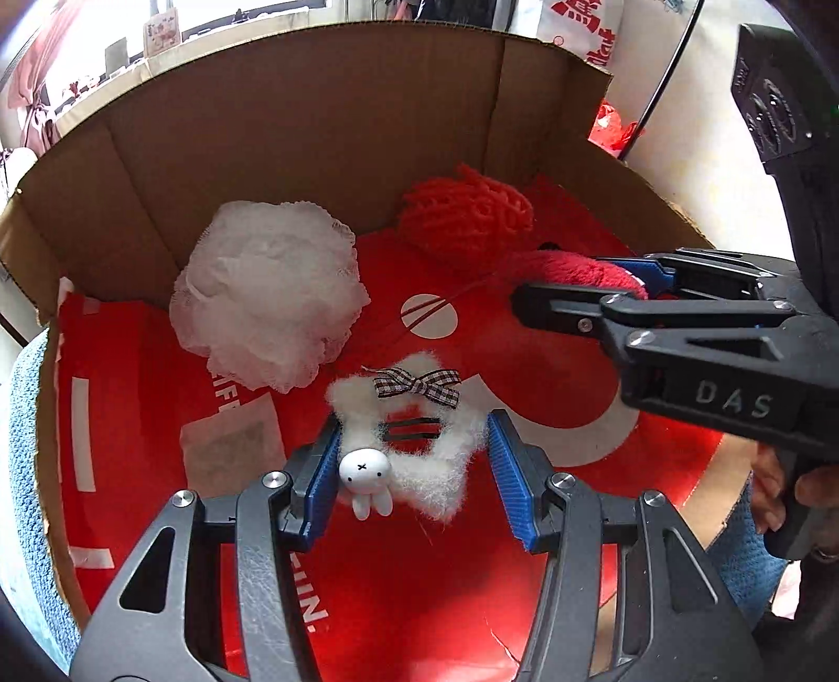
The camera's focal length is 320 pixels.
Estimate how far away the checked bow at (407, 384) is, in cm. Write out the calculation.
Physical size ≈ 3.0 cm
Edges: (373, 382), (454, 389)
Apparent size = sqrt((454 - 373)^2 + (389 - 382)^2) = 81 px
Depth = focal length * physical size / apparent size = 320 * 3.0 / 81 = 11.9 cm
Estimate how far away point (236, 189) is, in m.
0.13
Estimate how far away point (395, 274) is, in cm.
19.1
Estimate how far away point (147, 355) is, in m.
0.13
